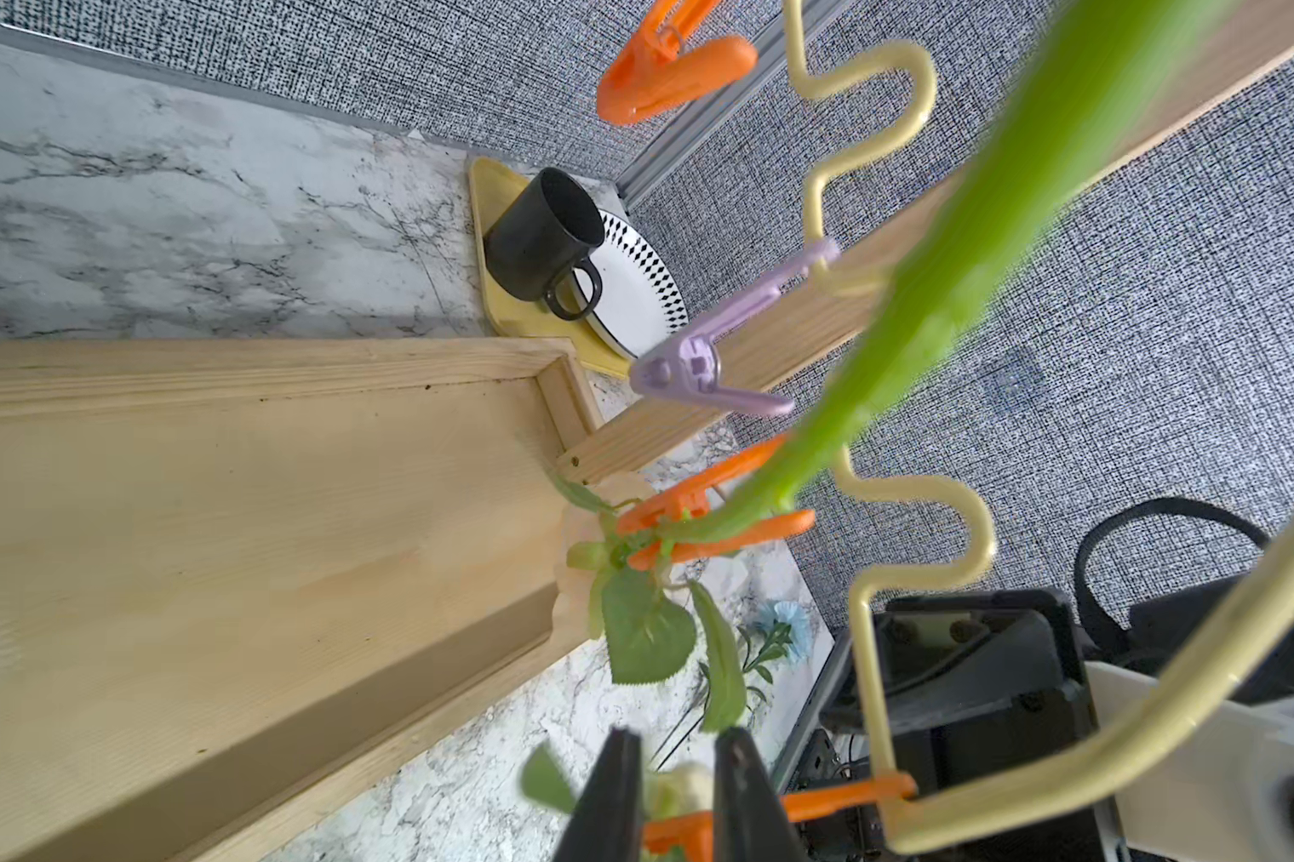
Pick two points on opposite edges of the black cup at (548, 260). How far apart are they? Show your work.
Real span ~ 11.5 cm
Endpoints: (517, 297), (595, 206)
Span in pixels = sqrt((595 - 517)**2 + (297 - 206)**2) = 120 px
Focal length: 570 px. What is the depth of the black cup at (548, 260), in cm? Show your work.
Distance from the camera = focal length * real span / span in pixels = 570 * 11.5 / 120 = 54.6 cm
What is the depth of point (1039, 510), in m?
0.707
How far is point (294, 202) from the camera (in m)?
0.429
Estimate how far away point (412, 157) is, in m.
0.539
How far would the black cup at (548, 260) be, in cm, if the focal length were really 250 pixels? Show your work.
Distance from the camera = focal length * real span / span in pixels = 250 * 11.5 / 120 = 24.0 cm
